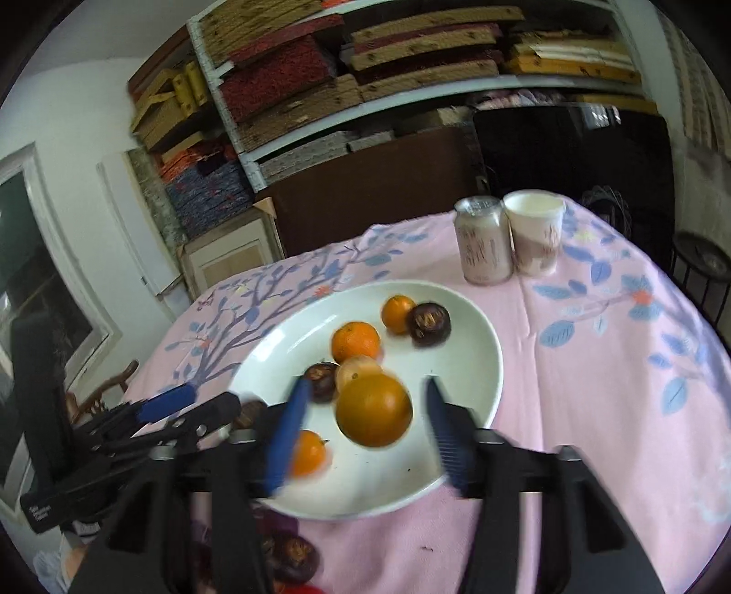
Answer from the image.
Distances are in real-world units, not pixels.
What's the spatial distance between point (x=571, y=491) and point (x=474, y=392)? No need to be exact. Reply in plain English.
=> Straight-line distance, point (x=571, y=491) to point (x=474, y=392): 16 centimetres.
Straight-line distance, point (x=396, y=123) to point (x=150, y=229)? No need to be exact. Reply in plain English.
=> The distance separating point (x=396, y=123) and point (x=150, y=229) is roughly 135 centimetres.
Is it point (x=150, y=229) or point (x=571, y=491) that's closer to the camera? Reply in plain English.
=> Looking at point (x=150, y=229) and point (x=571, y=491), the camera sits closer to point (x=571, y=491).
